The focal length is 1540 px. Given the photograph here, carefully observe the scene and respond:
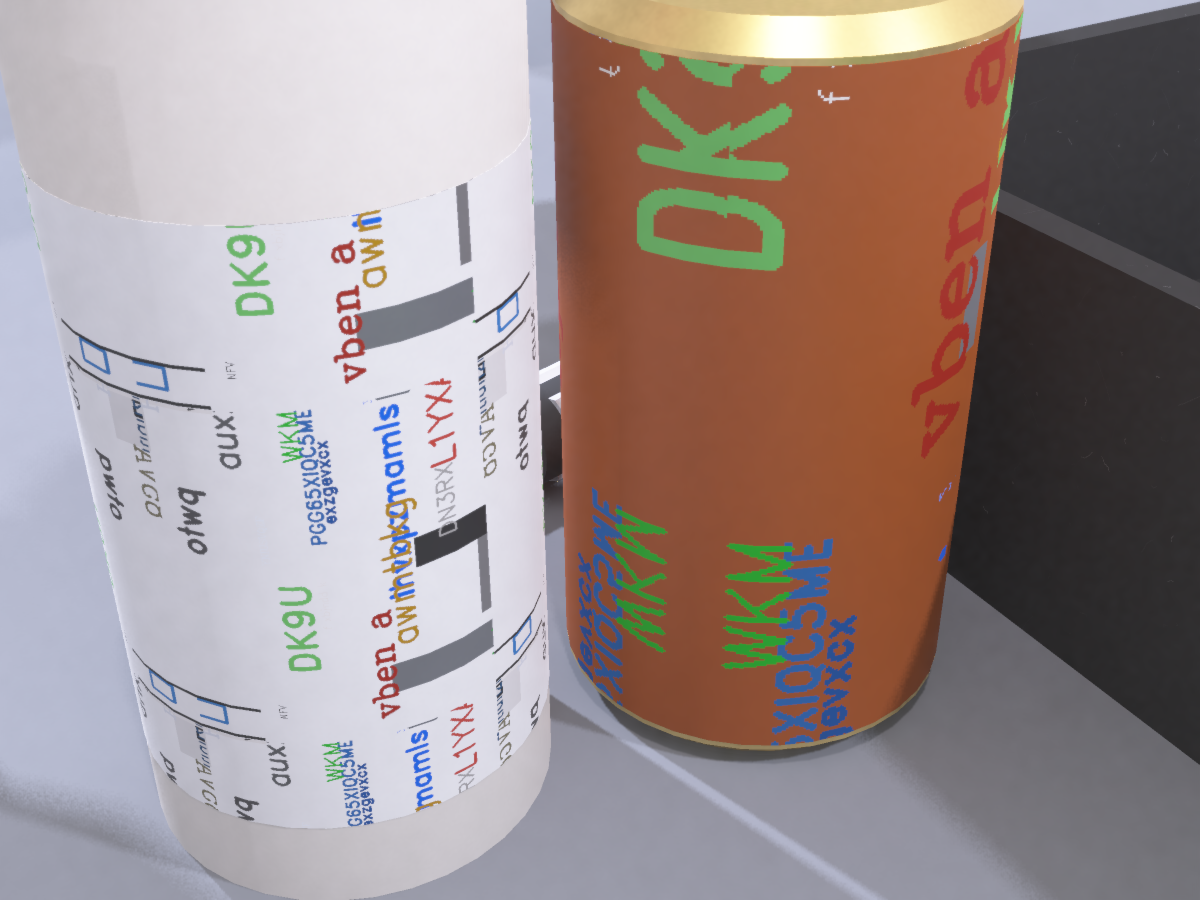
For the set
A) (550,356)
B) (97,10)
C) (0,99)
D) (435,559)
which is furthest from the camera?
(0,99)

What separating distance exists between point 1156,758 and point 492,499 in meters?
0.12

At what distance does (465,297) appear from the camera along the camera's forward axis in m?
0.19

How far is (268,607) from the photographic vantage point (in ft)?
0.66

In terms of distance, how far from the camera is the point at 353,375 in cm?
18.4

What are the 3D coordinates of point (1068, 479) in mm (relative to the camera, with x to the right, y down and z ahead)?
(79, 5, 260)

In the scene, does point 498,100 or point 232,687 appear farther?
point 232,687

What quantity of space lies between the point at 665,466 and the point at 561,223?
39mm

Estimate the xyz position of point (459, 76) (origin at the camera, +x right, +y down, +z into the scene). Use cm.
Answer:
(-1.6, -4.3, 17.5)

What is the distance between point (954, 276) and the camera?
0.707 ft

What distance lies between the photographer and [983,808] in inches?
9.59

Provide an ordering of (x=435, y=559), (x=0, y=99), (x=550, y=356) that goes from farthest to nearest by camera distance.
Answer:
(x=0, y=99) → (x=550, y=356) → (x=435, y=559)

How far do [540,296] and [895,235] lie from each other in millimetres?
204

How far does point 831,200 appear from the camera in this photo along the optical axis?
200 mm

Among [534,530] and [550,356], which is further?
[550,356]

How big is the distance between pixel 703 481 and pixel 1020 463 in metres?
0.07

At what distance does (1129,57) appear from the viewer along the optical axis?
0.35 meters

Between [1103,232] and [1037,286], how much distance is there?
130mm

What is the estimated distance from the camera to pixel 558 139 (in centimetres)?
22.2

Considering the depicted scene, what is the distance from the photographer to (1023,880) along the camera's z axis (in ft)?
0.76

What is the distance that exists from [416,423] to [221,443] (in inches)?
0.93

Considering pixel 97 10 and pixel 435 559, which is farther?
pixel 435 559

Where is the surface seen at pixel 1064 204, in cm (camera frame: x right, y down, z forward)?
(10.9, -5.7, 35.9)
